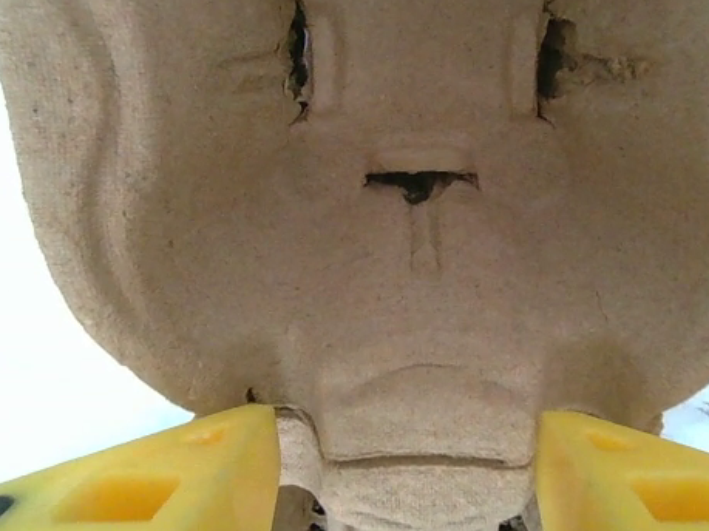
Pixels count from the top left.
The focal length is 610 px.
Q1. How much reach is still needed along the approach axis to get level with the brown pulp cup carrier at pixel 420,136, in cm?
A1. Roughly 4.1cm.

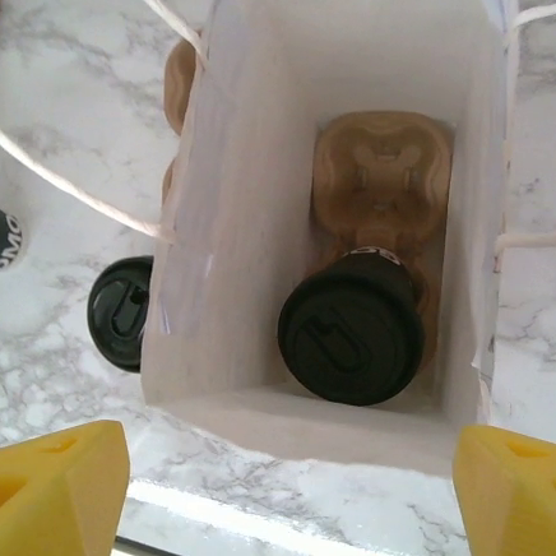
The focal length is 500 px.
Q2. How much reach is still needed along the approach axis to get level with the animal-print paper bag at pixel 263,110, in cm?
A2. Roughly 21.8cm.

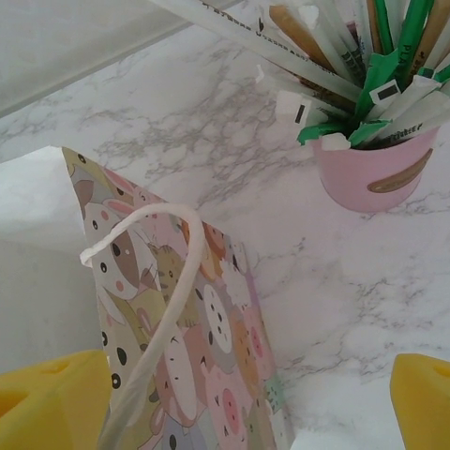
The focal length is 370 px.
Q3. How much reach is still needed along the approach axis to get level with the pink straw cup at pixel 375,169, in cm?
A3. Roughly 19.6cm.

